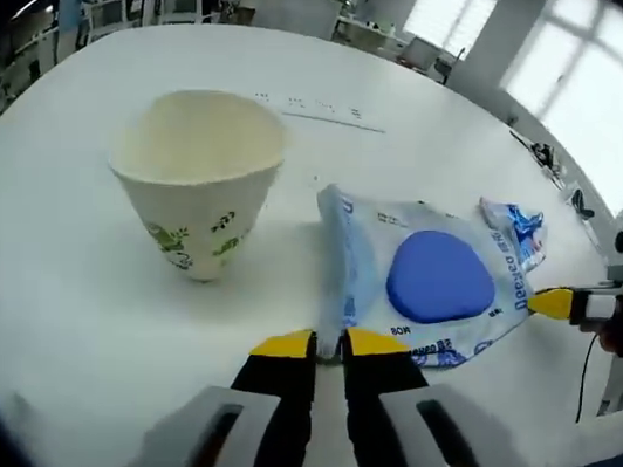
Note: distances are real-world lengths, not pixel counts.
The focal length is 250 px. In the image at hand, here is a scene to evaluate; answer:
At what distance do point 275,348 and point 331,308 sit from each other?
0.05 metres

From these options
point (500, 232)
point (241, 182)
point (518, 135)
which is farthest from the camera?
point (518, 135)

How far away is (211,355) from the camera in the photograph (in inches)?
4.19

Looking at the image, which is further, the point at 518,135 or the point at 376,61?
the point at 518,135

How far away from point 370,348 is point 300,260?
3.03 inches

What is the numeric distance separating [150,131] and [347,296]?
0.13m

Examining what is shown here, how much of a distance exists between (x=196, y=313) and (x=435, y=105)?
0.62m

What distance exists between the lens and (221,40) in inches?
15.84

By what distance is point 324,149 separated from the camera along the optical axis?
0.23m

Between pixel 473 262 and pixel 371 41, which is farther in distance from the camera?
pixel 371 41

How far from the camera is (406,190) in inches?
9.02

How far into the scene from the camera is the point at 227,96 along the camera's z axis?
96 mm

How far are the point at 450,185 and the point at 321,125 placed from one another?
0.564 ft

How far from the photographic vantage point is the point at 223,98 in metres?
0.10

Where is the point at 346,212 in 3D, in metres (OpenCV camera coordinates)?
(0.022, -0.013, 0.157)

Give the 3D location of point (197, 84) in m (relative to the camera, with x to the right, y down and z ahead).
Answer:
(-0.151, -0.187, 0.251)

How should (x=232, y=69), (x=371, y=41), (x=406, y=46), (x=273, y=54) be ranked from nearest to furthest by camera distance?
(x=232, y=69) < (x=273, y=54) < (x=406, y=46) < (x=371, y=41)

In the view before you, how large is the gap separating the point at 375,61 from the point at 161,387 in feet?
2.74

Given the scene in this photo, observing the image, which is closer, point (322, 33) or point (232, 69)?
point (232, 69)

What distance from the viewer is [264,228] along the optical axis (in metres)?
0.16

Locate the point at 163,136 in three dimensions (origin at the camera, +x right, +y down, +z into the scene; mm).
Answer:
(-70, -44, 94)

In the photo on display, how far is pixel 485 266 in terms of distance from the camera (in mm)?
181

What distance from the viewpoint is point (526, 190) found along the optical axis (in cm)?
39.3
